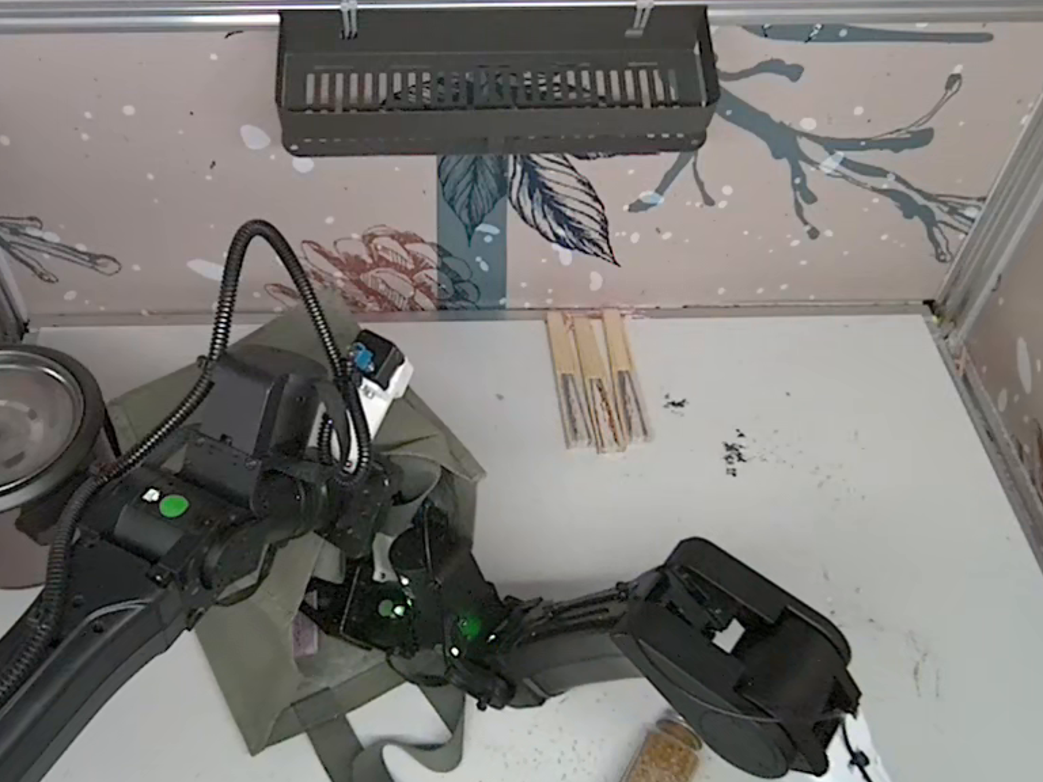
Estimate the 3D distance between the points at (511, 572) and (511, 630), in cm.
25.0
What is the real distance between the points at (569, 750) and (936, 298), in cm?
77.5
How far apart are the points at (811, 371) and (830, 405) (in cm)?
5.5
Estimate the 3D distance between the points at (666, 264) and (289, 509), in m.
0.755
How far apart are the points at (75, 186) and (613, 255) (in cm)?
64.1
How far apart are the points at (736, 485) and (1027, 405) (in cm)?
36.2
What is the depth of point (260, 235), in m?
0.614
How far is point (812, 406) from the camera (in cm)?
114.1
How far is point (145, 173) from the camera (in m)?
1.124
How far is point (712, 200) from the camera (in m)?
1.162
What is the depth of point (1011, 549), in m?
1.024
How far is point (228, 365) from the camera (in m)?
0.576
